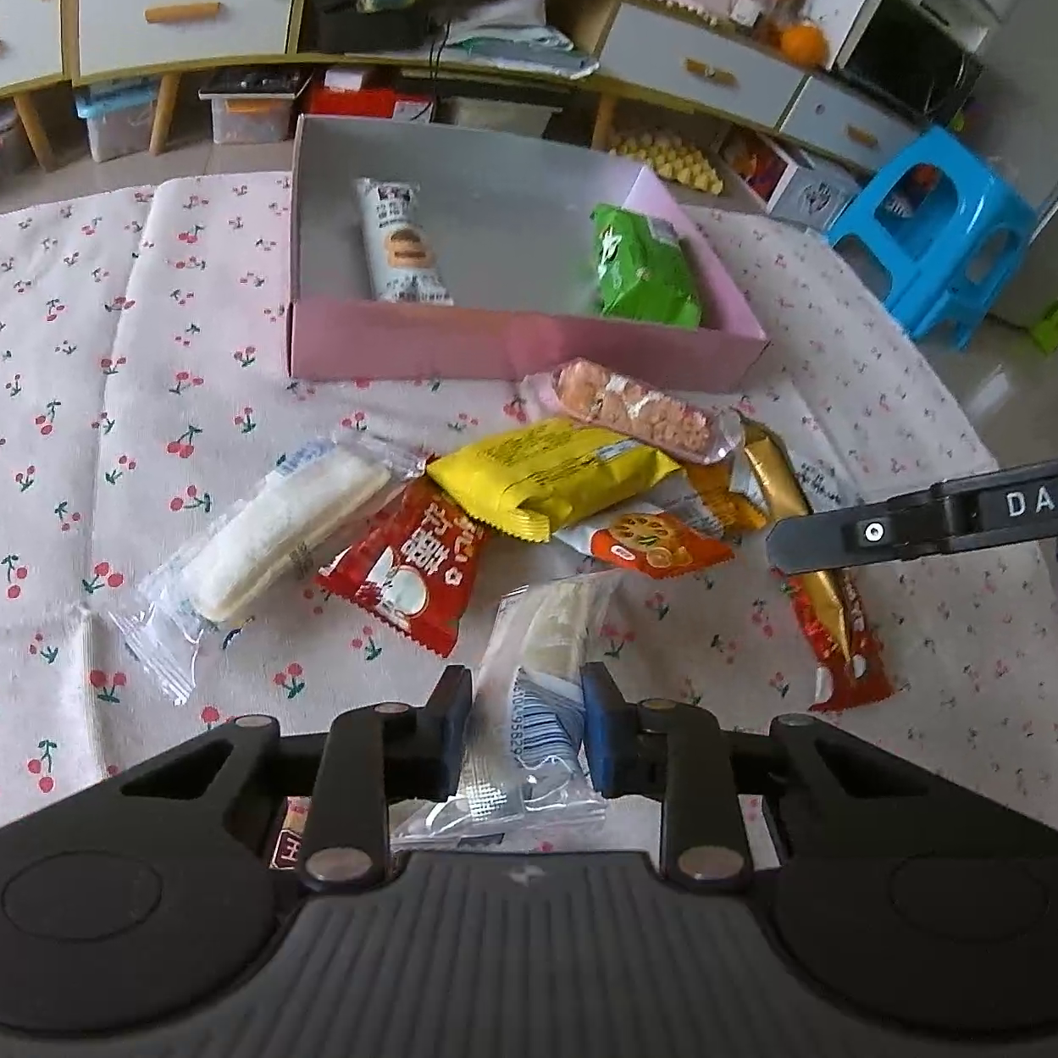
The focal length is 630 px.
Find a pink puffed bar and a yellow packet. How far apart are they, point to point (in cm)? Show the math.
Pink puffed bar: pixel (631, 405), depth ≈ 26.2 cm
Yellow packet: pixel (553, 469), depth ≈ 23.4 cm
Difference across the image ≈ 4.6 cm
Depth difference = 26.2 - 23.4 = 2.8 cm
Distance = √(difference across the image² + depth difference²) = √(4.6² + 2.8²) = 5.4 cm
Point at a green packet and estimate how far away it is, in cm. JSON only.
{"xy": [643, 265], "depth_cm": 31.0}
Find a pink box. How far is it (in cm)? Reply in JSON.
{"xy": [529, 347], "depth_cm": 27.6}
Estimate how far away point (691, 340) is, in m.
0.29
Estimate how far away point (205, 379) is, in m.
0.25
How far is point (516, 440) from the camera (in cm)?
24.4
